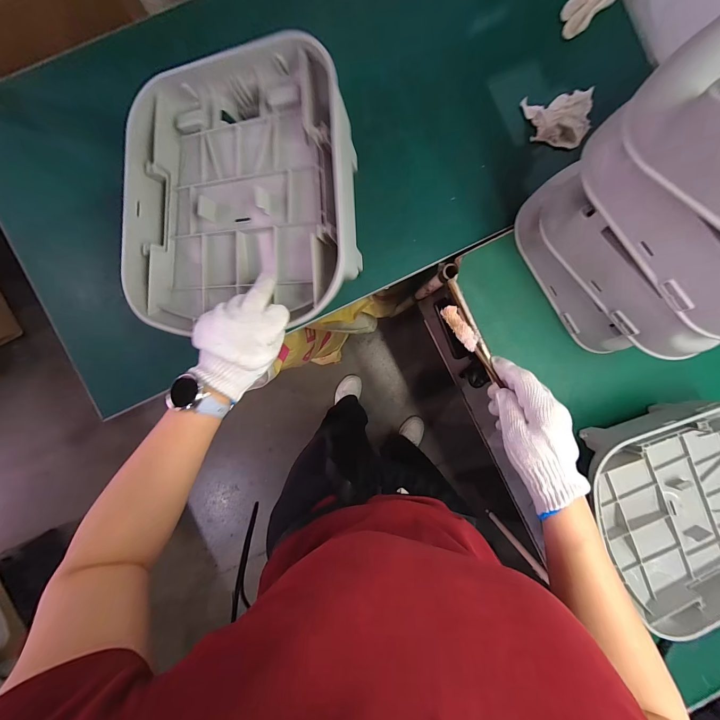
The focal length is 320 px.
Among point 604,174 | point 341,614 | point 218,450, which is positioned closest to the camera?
point 341,614

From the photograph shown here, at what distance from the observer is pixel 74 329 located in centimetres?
55.2

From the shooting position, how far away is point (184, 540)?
55.45 inches

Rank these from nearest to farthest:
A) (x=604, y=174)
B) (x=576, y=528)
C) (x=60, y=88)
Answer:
1. (x=576, y=528)
2. (x=604, y=174)
3. (x=60, y=88)

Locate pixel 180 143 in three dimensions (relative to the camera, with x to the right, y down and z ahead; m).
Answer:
(-0.251, -0.302, 0.445)

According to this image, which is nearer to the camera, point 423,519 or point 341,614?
point 341,614

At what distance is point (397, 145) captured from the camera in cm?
58.4

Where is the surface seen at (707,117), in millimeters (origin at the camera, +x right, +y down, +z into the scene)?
(299, -208, 273)

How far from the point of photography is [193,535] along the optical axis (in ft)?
4.710

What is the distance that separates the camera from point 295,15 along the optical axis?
508mm

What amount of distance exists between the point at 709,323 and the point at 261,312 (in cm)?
51.8

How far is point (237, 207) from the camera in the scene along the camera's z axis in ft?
1.374

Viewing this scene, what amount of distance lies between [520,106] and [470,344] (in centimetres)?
51.0

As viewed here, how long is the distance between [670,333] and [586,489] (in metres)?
0.262

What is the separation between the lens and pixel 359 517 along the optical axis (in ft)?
1.099

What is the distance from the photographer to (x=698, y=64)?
0.955 ft

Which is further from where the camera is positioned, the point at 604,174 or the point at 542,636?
the point at 604,174

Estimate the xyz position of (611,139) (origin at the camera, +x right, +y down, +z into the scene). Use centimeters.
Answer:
(27.8, -24.4, 35.2)

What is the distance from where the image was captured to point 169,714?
0.149m

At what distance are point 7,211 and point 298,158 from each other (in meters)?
0.509

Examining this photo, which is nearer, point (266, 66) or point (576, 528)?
point (576, 528)

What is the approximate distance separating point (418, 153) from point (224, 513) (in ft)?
4.578

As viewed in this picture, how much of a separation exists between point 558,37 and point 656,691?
91.2 centimetres
